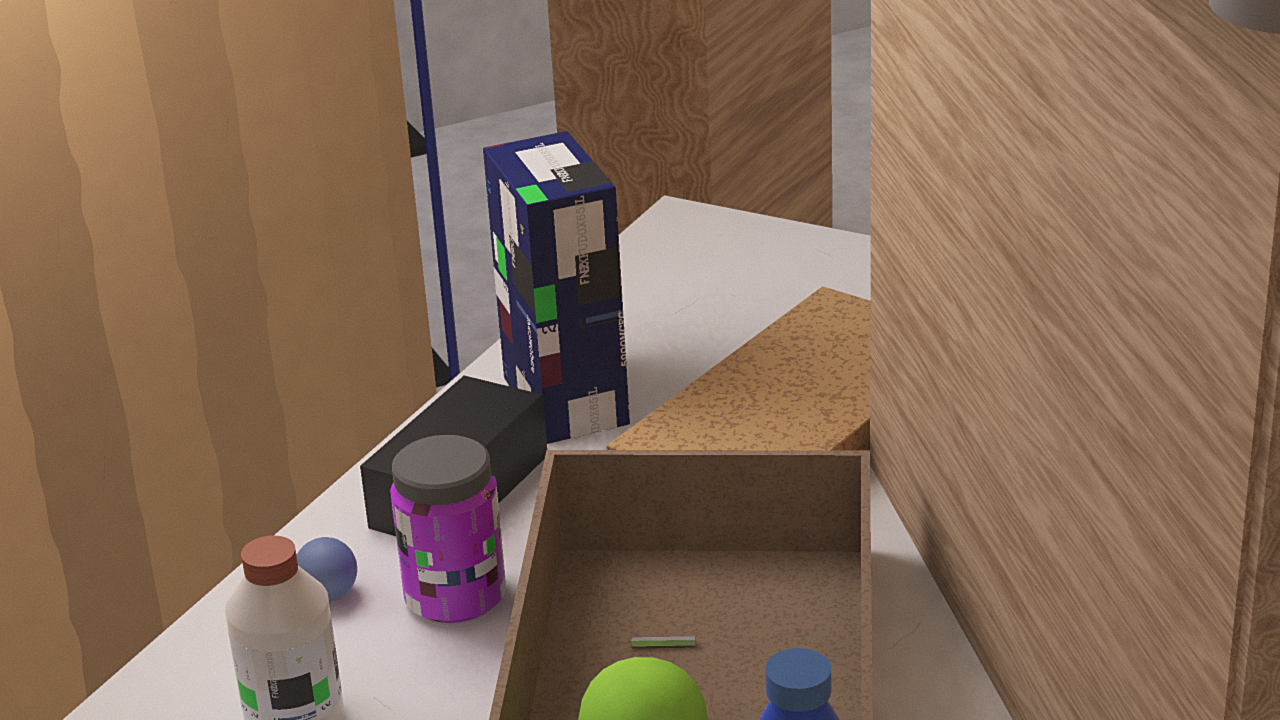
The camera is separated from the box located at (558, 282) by 1.51 meters.
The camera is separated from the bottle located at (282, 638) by 1.26 meters.
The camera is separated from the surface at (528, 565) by 1.31 meters.
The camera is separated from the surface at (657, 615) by 1.38 meters.
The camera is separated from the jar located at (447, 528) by 1.35 meters.
